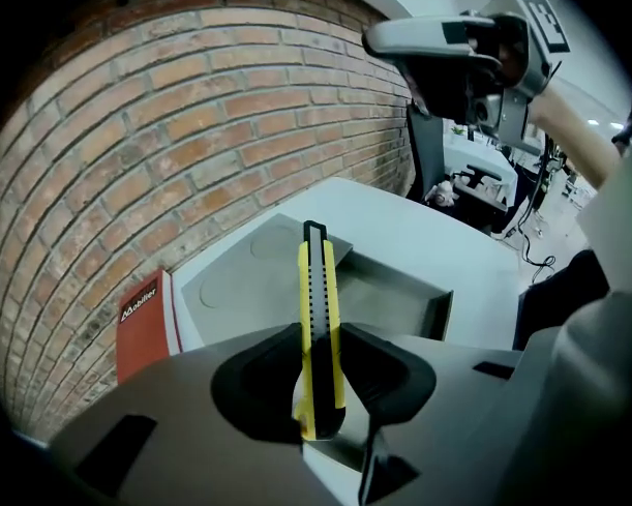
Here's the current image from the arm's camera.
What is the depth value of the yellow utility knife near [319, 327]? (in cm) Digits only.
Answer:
10.3
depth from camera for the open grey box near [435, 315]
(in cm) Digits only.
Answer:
17.3
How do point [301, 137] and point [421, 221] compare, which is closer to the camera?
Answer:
point [421, 221]
